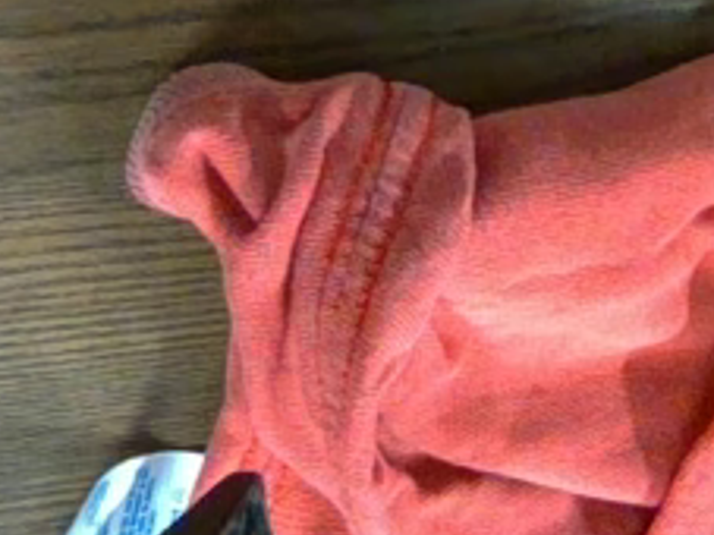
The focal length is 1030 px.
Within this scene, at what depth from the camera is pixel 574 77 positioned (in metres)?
0.179

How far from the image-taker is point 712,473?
18.0 cm

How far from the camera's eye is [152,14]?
16.1cm

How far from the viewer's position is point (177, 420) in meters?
0.185

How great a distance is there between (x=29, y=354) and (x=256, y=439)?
39 millimetres

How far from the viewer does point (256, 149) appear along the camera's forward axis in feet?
0.518

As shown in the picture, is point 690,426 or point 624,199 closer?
point 624,199

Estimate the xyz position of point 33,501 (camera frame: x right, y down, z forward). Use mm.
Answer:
(-53, 38, 184)

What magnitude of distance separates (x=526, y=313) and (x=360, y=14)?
0.057 metres

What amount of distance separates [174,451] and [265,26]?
0.075 meters

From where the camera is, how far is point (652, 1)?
0.580 feet

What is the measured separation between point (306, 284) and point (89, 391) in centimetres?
4.4

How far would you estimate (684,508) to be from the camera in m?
0.183

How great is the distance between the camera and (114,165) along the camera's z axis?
6.60 inches

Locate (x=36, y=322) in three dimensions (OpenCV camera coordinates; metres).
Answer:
(-0.050, 0.008, 0.174)

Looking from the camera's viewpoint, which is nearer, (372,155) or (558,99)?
(372,155)

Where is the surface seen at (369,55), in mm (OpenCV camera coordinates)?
(2, -36, 170)

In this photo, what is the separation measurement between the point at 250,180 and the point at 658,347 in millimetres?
79

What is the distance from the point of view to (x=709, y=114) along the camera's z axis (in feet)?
0.545

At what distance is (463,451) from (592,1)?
0.082 metres
